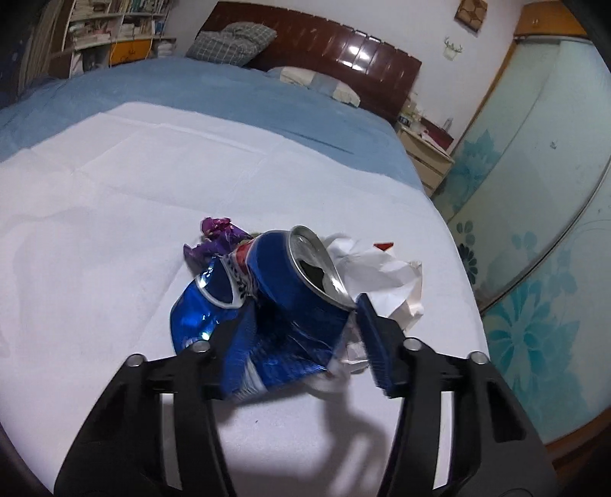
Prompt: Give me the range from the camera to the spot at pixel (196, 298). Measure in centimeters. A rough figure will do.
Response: It's roughly 12 centimeters from the lens.

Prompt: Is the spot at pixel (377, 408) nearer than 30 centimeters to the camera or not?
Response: Yes.

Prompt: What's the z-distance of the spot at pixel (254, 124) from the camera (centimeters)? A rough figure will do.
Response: 52 centimeters or so.

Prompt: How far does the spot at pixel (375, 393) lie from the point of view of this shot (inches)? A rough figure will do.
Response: The spot at pixel (375, 393) sits about 6 inches away.

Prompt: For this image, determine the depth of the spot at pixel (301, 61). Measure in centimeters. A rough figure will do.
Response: 144 centimeters or so.

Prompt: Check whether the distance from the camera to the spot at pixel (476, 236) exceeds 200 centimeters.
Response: No.

